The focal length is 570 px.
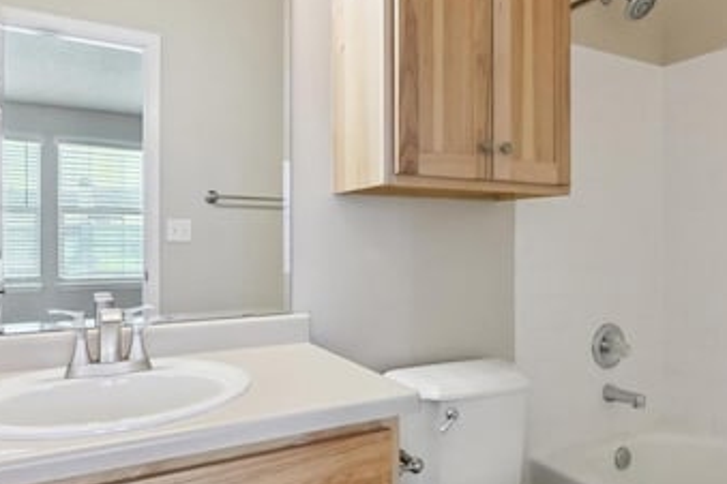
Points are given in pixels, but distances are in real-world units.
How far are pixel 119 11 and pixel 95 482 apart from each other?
1.04 metres

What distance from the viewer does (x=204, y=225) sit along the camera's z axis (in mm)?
1435

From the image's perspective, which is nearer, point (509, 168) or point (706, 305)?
point (509, 168)

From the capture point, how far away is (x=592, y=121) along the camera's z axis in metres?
2.05

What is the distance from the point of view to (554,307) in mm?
1955

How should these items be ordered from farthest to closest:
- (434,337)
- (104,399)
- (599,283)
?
(599,283), (434,337), (104,399)

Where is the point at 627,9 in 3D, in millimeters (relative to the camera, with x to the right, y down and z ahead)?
(981, -861, 2049)

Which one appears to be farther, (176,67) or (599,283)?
(599,283)

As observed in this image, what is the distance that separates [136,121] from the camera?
1.36m

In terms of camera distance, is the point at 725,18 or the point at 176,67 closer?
the point at 176,67

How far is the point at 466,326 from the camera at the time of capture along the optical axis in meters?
1.78

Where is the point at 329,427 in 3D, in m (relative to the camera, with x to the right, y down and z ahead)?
(-0.05, 0.29, 0.91)

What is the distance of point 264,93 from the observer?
149 centimetres

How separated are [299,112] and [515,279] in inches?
35.3

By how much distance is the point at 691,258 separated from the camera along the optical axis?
2121 mm

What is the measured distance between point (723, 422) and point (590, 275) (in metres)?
0.72

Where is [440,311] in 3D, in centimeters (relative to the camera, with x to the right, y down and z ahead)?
(24, 21, 174)

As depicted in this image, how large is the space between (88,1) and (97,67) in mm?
148

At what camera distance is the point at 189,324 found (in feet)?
4.51

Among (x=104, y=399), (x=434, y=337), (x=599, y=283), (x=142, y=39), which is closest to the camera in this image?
(x=104, y=399)

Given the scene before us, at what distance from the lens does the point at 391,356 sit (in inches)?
65.4

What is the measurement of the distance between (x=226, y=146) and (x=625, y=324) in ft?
5.22

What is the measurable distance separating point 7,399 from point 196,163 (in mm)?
651
